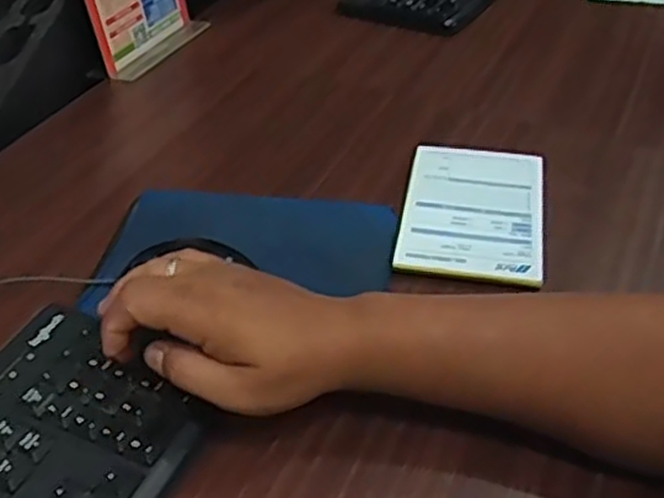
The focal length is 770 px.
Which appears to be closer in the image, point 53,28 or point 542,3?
point 53,28

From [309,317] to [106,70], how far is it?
49.6 cm

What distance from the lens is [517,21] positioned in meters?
0.88

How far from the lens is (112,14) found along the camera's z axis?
31.05 inches

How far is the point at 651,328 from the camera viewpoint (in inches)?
15.27

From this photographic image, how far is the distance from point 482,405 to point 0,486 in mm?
264

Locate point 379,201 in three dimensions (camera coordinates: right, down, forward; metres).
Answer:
(0.039, -0.039, 0.633)

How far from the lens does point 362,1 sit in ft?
2.99

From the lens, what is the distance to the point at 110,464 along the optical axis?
1.354ft

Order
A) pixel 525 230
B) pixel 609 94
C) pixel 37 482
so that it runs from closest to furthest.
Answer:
1. pixel 37 482
2. pixel 525 230
3. pixel 609 94

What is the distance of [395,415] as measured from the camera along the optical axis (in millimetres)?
458

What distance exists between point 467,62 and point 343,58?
0.431 ft

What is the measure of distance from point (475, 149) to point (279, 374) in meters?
0.34

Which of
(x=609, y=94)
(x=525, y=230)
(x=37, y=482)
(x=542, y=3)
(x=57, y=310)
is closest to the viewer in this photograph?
(x=37, y=482)

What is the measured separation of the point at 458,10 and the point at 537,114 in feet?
0.71

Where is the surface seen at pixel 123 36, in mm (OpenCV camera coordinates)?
(-221, -225, 810)

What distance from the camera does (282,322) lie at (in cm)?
41.5

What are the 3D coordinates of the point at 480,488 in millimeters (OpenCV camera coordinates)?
(82, 133, 422)

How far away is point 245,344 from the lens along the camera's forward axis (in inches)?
15.76

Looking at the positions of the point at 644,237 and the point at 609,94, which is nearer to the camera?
the point at 644,237

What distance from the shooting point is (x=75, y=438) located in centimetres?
42.5

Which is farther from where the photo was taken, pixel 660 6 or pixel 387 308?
pixel 660 6

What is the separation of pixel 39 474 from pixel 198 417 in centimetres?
9.0
